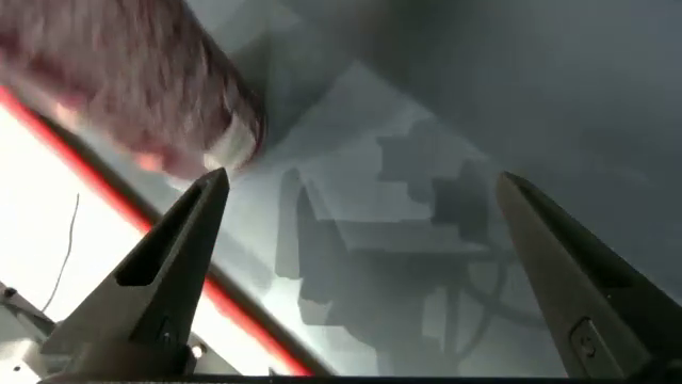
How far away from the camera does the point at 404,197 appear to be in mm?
201

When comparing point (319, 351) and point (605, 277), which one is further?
point (319, 351)

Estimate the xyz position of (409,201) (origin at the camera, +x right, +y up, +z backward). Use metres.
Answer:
(0.040, -0.006, -0.201)

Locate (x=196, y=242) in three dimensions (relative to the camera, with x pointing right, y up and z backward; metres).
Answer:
(-0.039, -0.014, -0.096)

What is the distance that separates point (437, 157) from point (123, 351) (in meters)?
0.18

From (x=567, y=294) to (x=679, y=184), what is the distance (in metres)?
0.18

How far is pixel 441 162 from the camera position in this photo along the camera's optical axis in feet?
0.67

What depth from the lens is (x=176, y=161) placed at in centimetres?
16.3

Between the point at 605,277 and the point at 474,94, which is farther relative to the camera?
the point at 474,94

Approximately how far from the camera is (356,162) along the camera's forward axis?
0.21m

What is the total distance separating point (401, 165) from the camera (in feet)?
0.67

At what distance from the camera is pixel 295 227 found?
198mm

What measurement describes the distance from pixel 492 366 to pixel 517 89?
160 mm

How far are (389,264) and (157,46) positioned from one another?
0.484 feet

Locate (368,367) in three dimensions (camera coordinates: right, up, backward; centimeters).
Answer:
(1.5, -9.3, -18.3)

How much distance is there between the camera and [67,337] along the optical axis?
0.210ft

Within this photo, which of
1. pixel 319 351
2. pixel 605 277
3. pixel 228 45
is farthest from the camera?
pixel 228 45

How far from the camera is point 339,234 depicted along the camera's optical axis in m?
0.20

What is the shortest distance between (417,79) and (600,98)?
11.1 centimetres

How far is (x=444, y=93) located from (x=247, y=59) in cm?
12.5

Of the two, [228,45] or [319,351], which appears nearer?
[319,351]

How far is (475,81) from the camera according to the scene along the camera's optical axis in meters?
0.21

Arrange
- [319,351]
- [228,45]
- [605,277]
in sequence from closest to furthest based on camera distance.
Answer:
[605,277], [319,351], [228,45]
